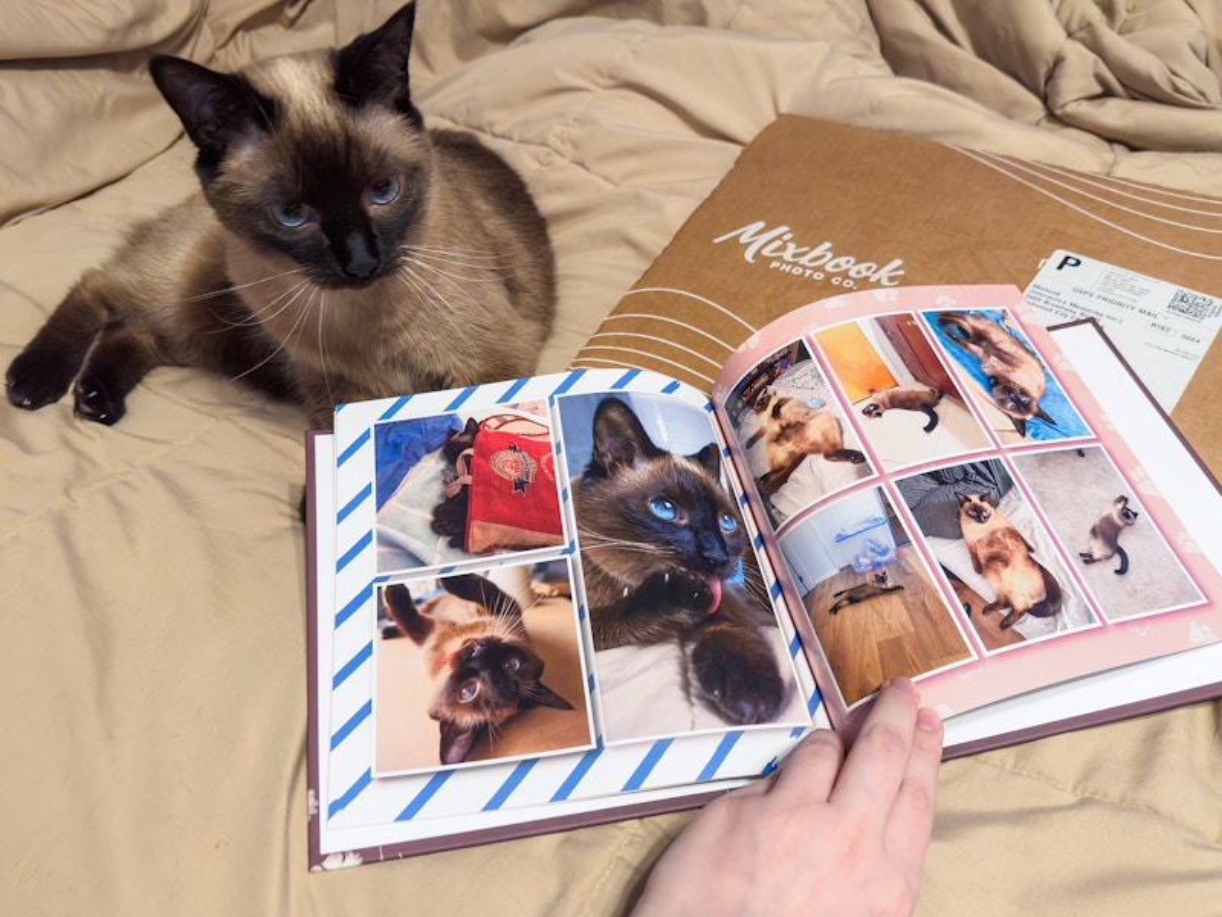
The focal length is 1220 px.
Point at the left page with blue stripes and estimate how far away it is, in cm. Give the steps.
Position in the image: (475, 659)
Opposite edges: (443, 393), (549, 829)
Apparent size = sqrt((549 - 443)^2 + (829 - 393)^2) = 449 px
True size: about 19.0 cm
Depth = focal length * true size / apparent size = 1220 * 19.0 / 449 = 51.6 cm
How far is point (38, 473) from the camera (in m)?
0.605
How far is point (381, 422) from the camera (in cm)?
59.3
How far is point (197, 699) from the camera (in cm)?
52.0
